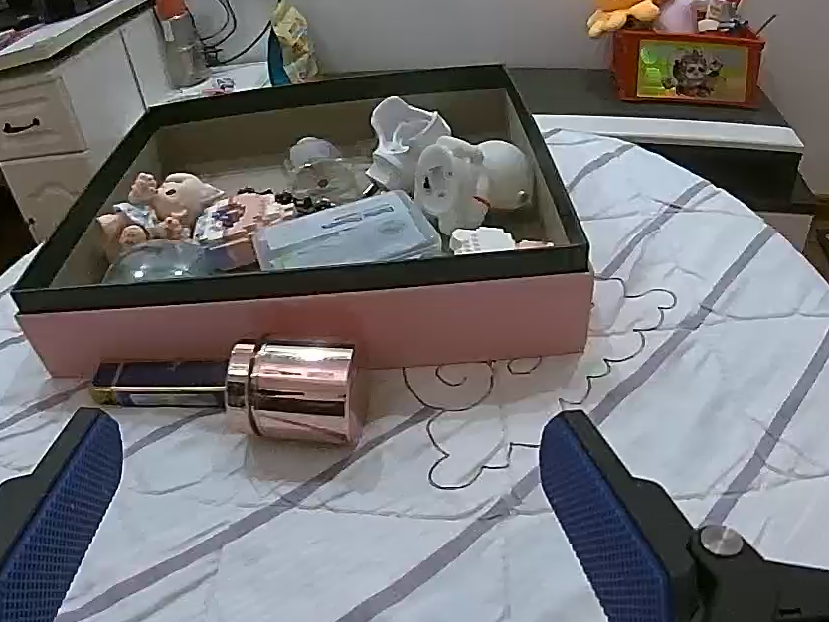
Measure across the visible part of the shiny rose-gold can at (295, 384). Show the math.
Real size: about 4.1 cm
Edge pixels: (292, 439), (299, 341)
Size in pixels = sqrt((299 - 292)^2 + (439 - 341)^2) = 98 px
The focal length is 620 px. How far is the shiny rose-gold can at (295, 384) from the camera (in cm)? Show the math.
Depth = focal length * real size / size in pixels = 620 * 4.1 / 98 = 25.9 cm
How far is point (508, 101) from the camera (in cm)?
41.3
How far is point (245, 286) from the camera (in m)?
0.265
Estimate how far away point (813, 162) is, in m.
1.253
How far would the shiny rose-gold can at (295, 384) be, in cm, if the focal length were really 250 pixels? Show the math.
Depth = focal length * real size / size in pixels = 250 * 4.1 / 98 = 10.5 cm
